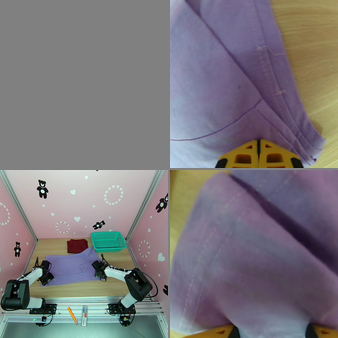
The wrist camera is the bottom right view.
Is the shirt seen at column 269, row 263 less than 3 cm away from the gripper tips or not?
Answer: no
